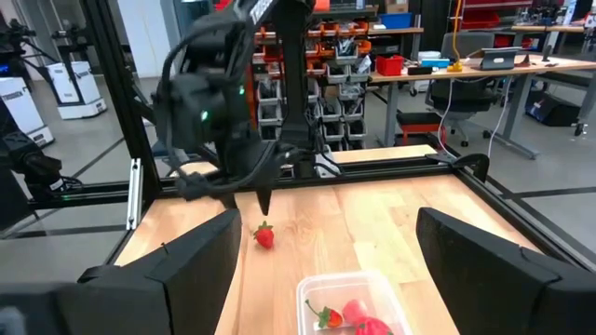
To place a cup beside the red fruit located at 355,311 on the side away from the strawberry located at 264,234, should it go right or left of the red fruit located at 355,311 in the image?
Answer:
right
If you pan a magnifier downward starting at the photo's top edge, which of the red fruit located at 355,311 or the strawberry located at 264,234 does it pass over first?
Answer:
the strawberry
Looking from the camera, where would a wedge on the strawberry located at 264,234 stop it from drifting sideways into the red fruit located at 355,311, right or left?
Answer:
right
Counting pixel rows from the top of the image, which of the red fruit located at 355,311 or the strawberry located at 264,234 has the lower row index?
Answer:
the strawberry
